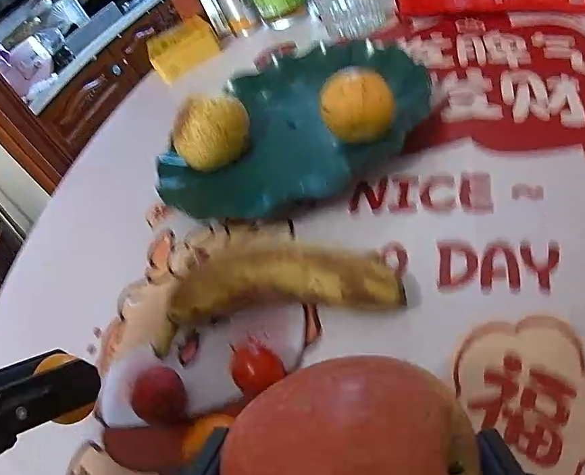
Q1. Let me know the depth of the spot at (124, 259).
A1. 0.342 meters

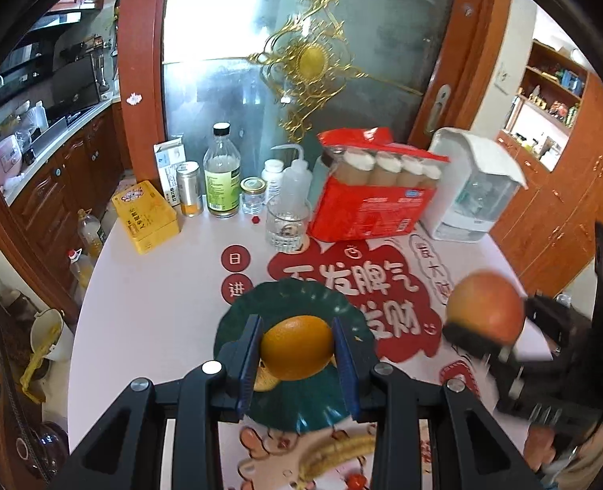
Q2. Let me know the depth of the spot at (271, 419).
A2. 0.253 meters

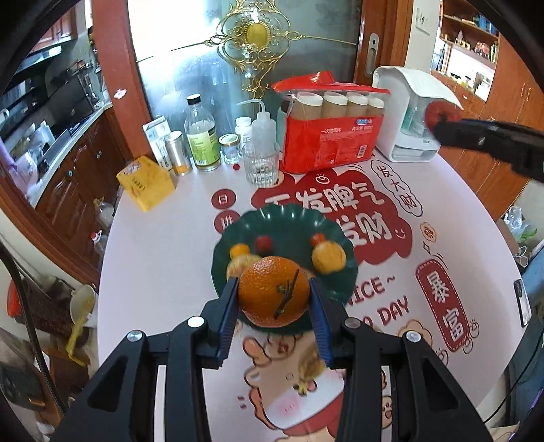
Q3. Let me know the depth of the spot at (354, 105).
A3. 0.386 meters

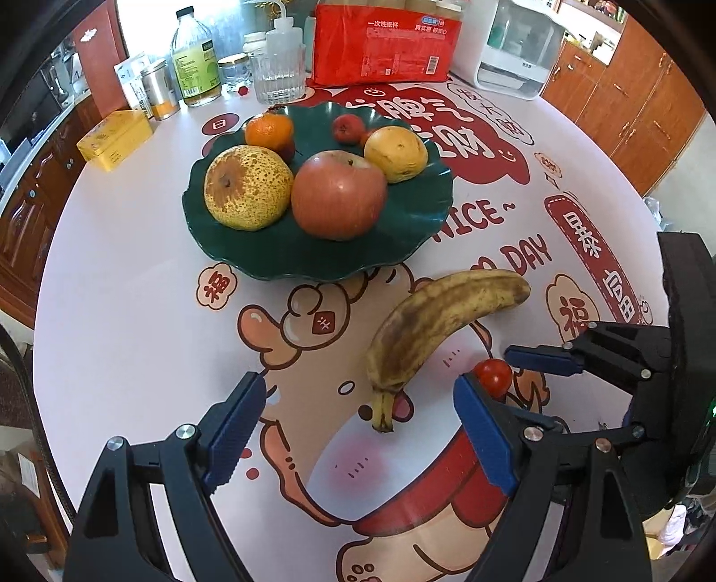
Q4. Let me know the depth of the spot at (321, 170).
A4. 0.161 meters

